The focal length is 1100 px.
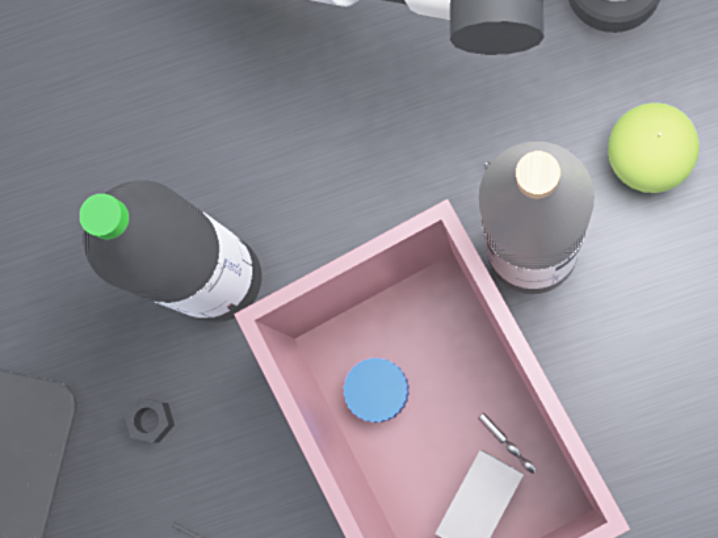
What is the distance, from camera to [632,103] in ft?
3.493

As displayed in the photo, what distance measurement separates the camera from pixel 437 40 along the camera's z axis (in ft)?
3.618

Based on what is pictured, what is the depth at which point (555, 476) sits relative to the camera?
1.018 meters

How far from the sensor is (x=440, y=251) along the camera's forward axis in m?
1.025

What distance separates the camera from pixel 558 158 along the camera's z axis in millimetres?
800

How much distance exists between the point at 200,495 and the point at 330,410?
0.150 metres

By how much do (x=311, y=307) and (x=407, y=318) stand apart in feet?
0.404

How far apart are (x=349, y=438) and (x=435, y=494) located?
0.096 meters

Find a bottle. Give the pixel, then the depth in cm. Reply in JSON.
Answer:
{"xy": [534, 215], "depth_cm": 78.7}

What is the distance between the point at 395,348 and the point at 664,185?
0.297m

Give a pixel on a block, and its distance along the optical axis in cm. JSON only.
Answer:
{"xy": [479, 504], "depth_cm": 97.4}

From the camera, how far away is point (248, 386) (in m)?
1.076

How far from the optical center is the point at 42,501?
3.534ft

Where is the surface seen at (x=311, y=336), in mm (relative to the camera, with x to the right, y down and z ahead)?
(-46, 66, 1071)

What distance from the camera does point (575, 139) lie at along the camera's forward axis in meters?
1.067

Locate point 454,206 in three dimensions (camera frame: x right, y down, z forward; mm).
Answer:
(94, -61, 1074)
